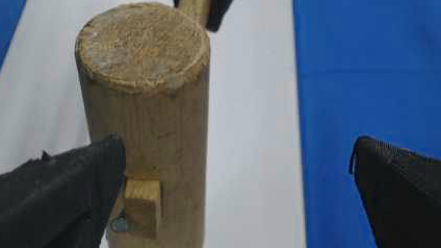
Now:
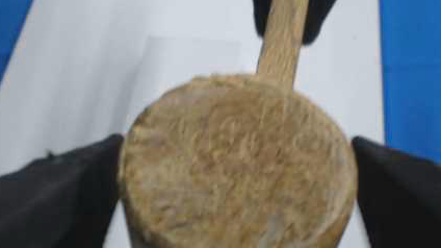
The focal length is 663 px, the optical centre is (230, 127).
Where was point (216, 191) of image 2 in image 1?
[129, 53]
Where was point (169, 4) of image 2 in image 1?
hidden
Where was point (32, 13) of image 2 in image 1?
[10, 50]
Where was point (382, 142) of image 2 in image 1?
[298, 129]
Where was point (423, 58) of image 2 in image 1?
[330, 66]
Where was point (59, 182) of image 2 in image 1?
on the gripper
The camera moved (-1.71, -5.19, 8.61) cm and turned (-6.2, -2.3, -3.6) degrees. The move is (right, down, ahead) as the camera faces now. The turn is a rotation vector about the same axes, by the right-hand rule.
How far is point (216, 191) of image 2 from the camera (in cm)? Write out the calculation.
In image 1: (129, 53)
Lens distortion: small
With the camera's turn undone = (129, 53) rotated by (6.2, 2.3, 3.6) degrees = (162, -26)
Shift in y = -26 - 191 = -217 px
Pixels from centre = -26 - 127 = -153 px
Depth = (focal length * move down - pixels from centre * move ahead) / shift = (663 * (-5.19) - (-153) * 8.61) / (-217) = (-3440.97 - (-1317.33)) / (-217) = -2123.64 / (-217) = 9.8 cm
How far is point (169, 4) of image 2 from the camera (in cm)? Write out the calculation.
In image 1: hidden, so can't triangulate
Estimated depth ≈ 43.3 cm
